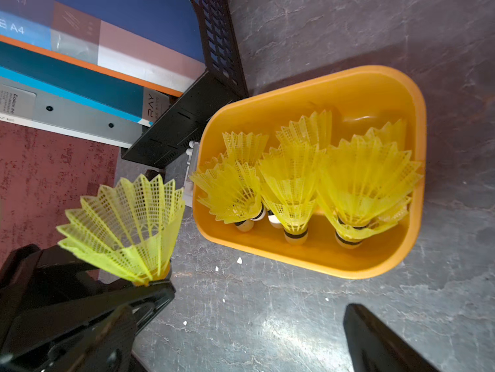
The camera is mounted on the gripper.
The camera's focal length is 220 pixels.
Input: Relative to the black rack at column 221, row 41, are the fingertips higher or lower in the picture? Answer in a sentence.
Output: In the picture, the fingertips appear lower than the black rack at column 221, row 41.
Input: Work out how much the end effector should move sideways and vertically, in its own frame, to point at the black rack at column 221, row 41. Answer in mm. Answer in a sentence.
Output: Aligning the claw with the black rack at column 221, row 41 in the gripper's own frame takes 31 millimetres to the left and 132 millimetres up.
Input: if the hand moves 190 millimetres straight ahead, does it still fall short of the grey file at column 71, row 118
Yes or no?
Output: yes
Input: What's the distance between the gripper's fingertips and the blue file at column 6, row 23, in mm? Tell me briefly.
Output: 330 millimetres away.
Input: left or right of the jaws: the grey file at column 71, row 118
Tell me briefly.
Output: Left, no doubt.
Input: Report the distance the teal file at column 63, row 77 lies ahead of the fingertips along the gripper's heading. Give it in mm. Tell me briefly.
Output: Around 261 millimetres to go.
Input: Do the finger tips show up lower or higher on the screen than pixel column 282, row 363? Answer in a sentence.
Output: In the frame, the finger tips appear higher than pixel column 282, row 363.
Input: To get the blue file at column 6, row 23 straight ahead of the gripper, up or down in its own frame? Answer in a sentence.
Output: To aim directly at the blue file at column 6, row 23, the end effector must shift, in its own frame, up.
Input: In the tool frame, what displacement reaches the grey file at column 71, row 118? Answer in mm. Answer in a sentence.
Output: The hand-frame displacement from the fingertips to the grey file at column 71, row 118 is 281 millimetres to the left, 28 millimetres up and 314 millimetres forward.
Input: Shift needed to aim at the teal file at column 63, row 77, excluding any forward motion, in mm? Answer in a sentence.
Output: Shift 235 millimetres to the left and 85 millimetres up.
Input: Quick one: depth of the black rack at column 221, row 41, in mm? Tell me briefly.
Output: 349 millimetres or so.
